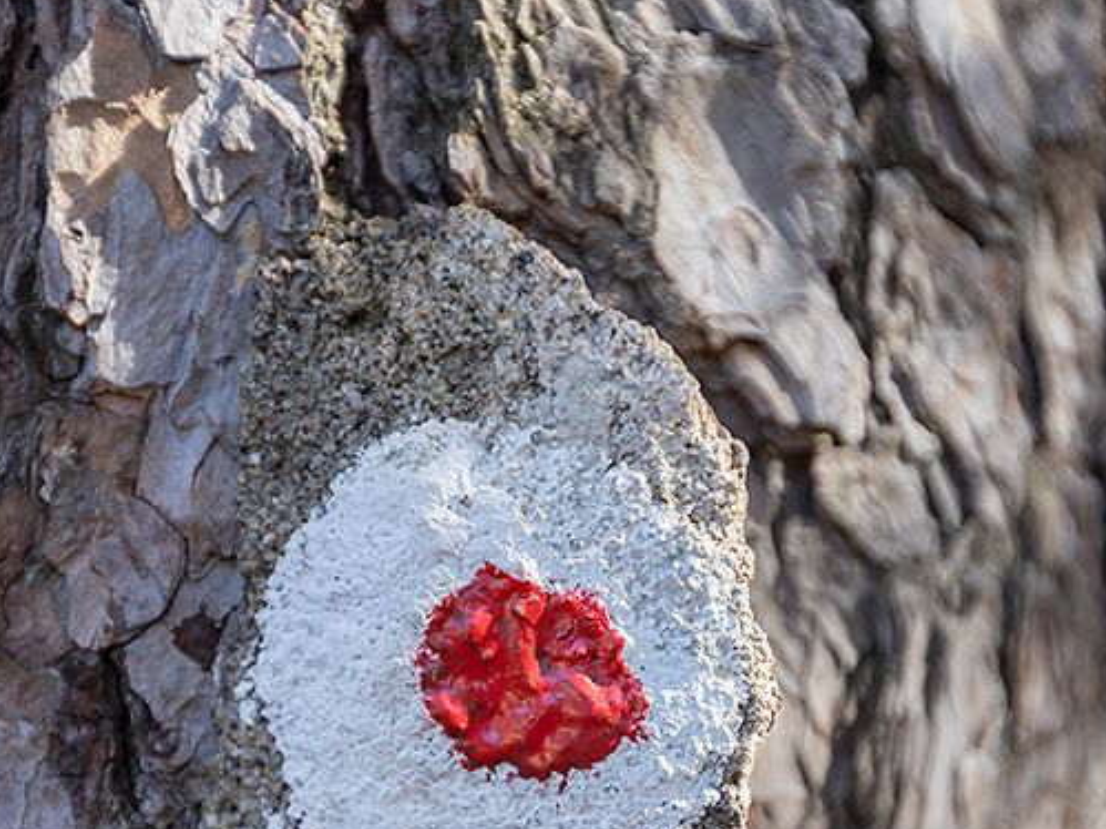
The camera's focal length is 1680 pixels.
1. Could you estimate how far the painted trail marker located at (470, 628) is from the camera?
The depth of the painted trail marker located at (470, 628) is 309 mm.
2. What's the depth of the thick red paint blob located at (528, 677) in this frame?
Measured from the camera, the thick red paint blob located at (528, 677) is 309 mm away.
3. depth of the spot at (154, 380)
The distance from the camera to the spot at (154, 380) is 312 mm.
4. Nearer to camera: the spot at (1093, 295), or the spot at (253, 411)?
Weighing the spot at (1093, 295) against the spot at (253, 411) for camera distance, the nearer is the spot at (253, 411).
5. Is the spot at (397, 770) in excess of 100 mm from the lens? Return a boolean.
True
